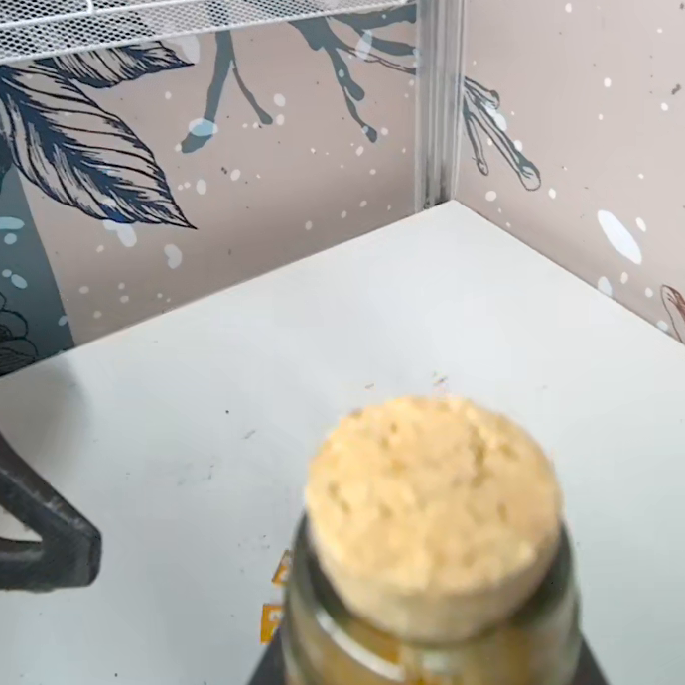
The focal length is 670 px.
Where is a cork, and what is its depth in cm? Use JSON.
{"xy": [433, 517], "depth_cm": 5.9}
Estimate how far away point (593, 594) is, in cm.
43.4
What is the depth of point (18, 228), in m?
0.607
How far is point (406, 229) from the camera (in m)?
0.790
